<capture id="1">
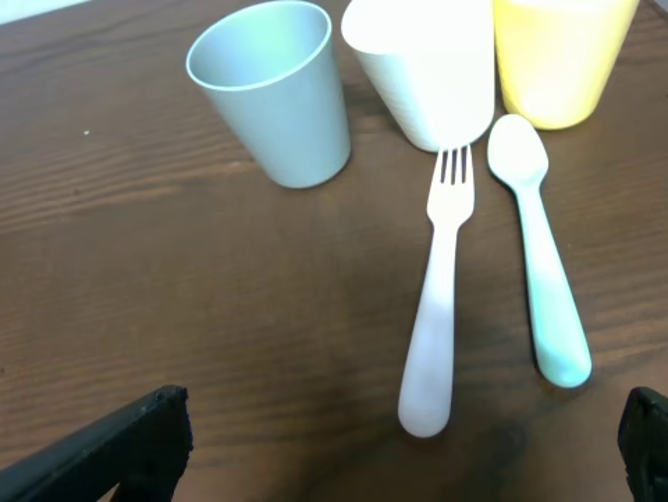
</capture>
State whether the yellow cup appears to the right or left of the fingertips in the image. right
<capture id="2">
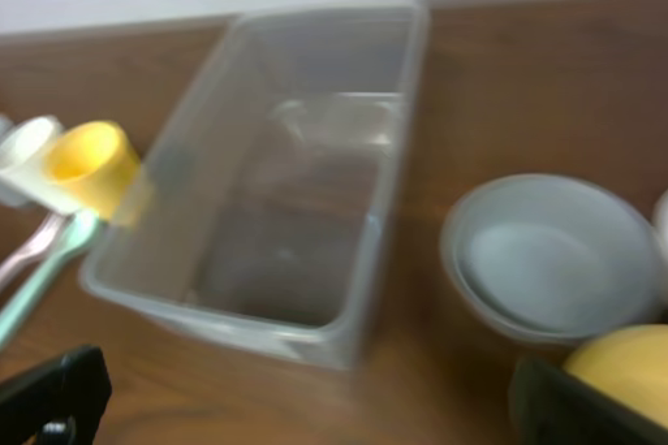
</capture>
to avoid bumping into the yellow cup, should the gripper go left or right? right
